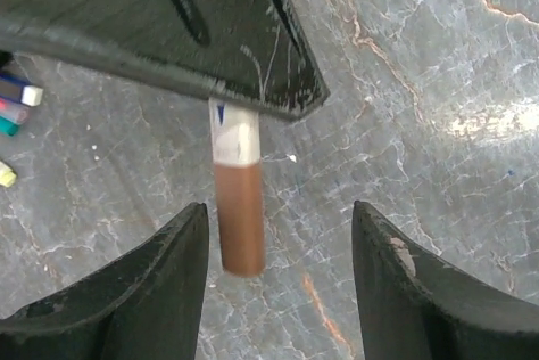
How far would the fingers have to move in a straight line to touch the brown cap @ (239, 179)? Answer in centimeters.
3.0 cm
